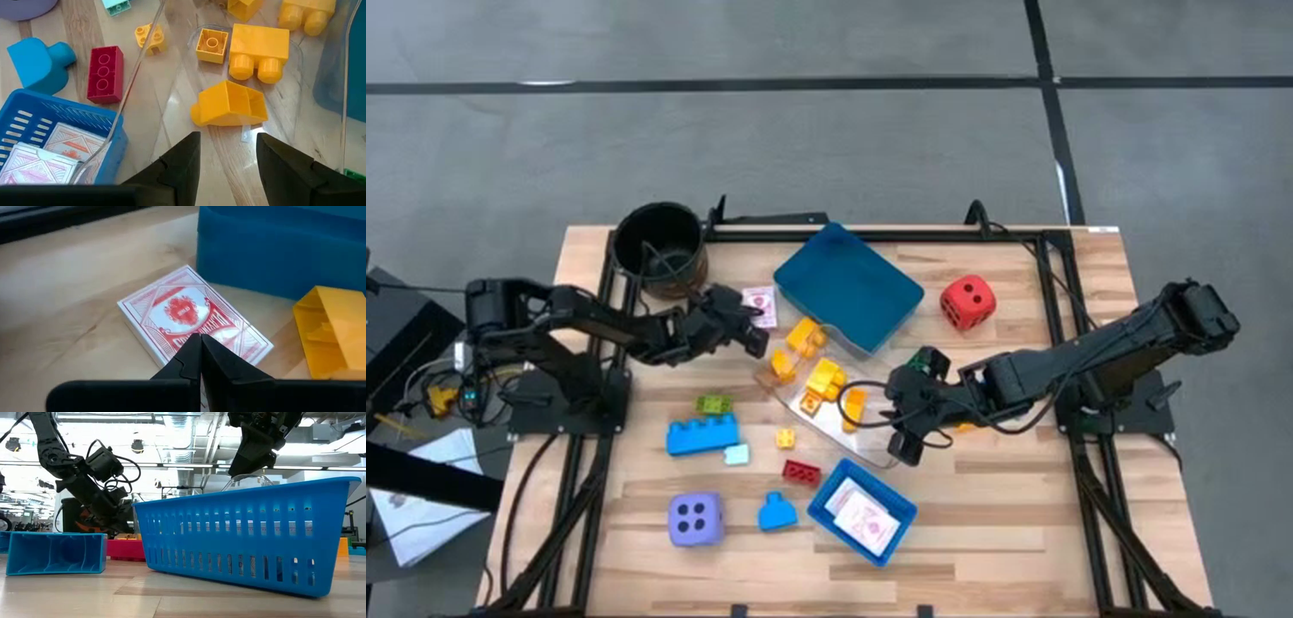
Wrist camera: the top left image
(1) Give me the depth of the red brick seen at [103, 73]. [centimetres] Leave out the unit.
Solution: 25.9
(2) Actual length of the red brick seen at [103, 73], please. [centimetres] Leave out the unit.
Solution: 6.9
